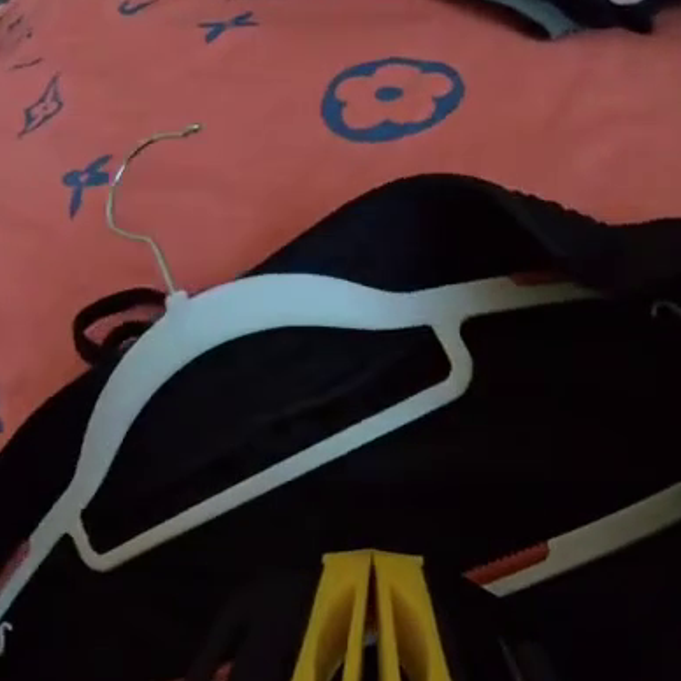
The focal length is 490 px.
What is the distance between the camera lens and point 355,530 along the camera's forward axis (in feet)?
0.524

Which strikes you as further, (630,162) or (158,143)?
(158,143)

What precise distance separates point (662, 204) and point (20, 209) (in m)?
0.394

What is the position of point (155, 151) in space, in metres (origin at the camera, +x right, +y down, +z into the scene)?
(-0.110, -0.124, 0.301)

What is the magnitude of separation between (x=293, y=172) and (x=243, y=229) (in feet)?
0.126

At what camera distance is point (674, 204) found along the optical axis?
0.191 meters

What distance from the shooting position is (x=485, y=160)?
22.4 centimetres

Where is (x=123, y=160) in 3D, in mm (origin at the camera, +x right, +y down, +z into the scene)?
(-134, -125, 310)

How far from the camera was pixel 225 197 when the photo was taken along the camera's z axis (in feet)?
0.851

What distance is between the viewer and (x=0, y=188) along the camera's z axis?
36.9 cm

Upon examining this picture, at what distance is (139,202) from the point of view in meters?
0.282

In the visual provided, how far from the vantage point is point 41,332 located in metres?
0.267

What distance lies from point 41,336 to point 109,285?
5.4 cm

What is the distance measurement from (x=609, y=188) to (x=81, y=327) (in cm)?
25.7

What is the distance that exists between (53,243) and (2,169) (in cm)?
16.9

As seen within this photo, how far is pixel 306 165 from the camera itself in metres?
0.252

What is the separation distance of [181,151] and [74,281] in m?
0.096

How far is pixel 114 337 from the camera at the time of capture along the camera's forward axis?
0.238 metres

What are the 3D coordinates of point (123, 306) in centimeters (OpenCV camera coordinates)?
(-10.7, -2.3, 24.5)
